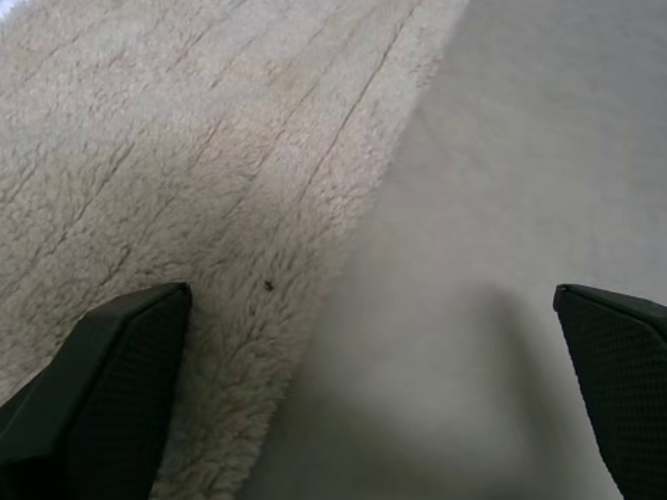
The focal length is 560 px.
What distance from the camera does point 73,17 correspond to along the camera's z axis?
135 mm

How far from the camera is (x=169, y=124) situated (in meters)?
0.12

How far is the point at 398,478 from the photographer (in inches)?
3.75

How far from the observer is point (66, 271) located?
0.09 metres

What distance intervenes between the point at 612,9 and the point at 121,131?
7.07 inches

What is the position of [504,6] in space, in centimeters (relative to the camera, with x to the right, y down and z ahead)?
(5.8, -8.2, 18.8)

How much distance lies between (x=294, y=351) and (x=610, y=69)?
14.6 cm

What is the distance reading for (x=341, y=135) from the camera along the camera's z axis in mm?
129

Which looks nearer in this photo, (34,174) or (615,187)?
(34,174)

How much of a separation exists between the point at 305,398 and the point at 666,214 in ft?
0.35

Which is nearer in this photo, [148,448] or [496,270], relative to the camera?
[148,448]

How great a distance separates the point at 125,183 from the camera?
4.13 inches

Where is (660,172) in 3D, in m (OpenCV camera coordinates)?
(0.090, -0.022, 0.154)

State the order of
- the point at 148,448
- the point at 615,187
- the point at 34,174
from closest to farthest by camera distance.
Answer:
the point at 148,448 < the point at 34,174 < the point at 615,187

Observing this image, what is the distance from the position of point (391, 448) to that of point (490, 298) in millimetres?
41

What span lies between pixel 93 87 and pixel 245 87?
3.3cm

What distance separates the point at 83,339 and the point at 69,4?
0.11m

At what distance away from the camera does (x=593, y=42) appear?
186 millimetres

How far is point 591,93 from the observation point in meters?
0.17

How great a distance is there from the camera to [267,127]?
123mm

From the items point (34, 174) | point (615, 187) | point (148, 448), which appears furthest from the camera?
point (615, 187)

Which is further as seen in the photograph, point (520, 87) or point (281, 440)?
point (520, 87)

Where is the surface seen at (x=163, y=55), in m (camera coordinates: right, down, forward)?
(-0.040, -0.046, 0.130)
